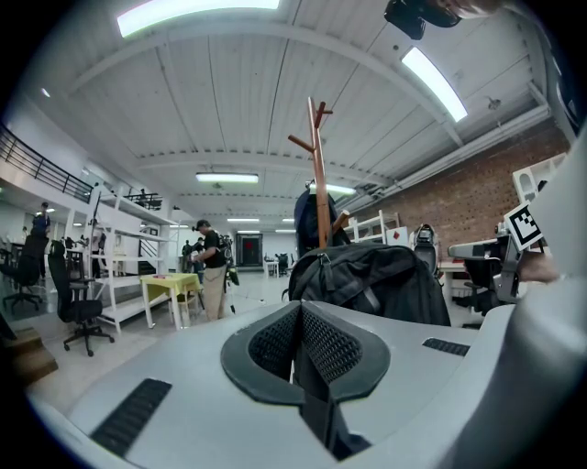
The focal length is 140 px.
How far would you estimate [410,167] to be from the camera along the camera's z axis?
2510 mm

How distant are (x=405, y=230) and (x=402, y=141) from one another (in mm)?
1737

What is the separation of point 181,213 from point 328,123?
5.82m

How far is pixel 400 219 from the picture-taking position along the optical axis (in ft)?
10.12

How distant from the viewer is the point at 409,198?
2821 millimetres

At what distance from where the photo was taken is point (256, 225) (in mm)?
5470

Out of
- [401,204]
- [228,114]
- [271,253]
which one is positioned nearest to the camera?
[228,114]

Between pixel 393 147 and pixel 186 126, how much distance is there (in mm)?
3482

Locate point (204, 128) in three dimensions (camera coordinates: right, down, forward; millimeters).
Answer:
(-1361, -1600, 1562)

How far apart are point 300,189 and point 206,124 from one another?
108.30 inches

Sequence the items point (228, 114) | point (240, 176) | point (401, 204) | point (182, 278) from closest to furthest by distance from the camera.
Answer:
point (228, 114), point (182, 278), point (240, 176), point (401, 204)

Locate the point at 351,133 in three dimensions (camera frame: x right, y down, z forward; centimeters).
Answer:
(90.2, -163.1, 184.4)

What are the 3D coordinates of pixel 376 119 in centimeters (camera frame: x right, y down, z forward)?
(118.6, -169.1, 150.7)

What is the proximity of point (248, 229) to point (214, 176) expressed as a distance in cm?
328.6

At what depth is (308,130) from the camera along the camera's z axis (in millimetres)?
1837

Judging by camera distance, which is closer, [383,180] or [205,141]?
[205,141]

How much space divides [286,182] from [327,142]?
1.58 metres

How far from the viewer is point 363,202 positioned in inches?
157.21

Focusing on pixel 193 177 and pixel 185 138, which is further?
pixel 193 177

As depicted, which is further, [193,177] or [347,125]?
[193,177]

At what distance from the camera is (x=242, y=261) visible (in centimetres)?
521.9

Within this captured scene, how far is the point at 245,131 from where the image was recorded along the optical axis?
5.813 ft

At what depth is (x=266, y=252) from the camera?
219.00 inches
